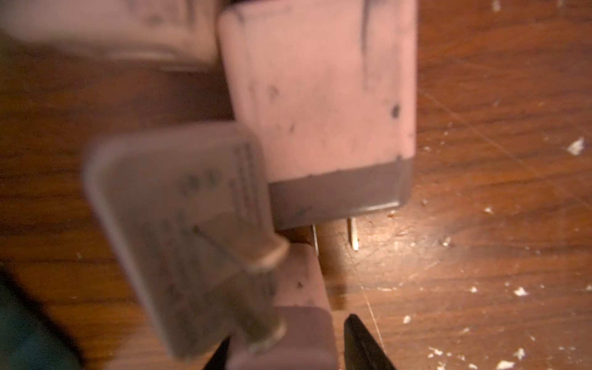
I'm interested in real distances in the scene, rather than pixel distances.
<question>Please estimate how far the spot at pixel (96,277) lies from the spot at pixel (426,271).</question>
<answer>Straight line: 14.7 cm.</answer>
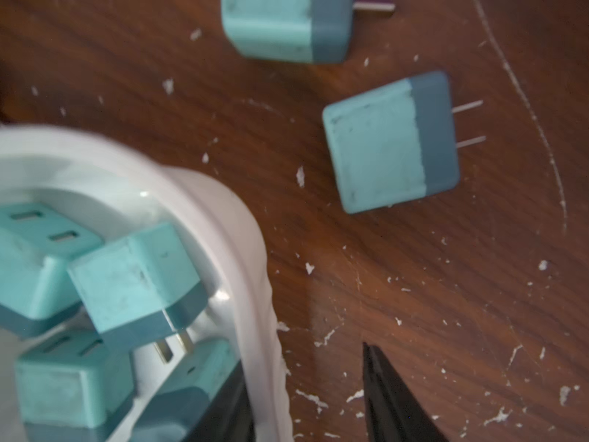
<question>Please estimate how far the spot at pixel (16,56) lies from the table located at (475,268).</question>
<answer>Straight line: 23.8 cm.</answer>
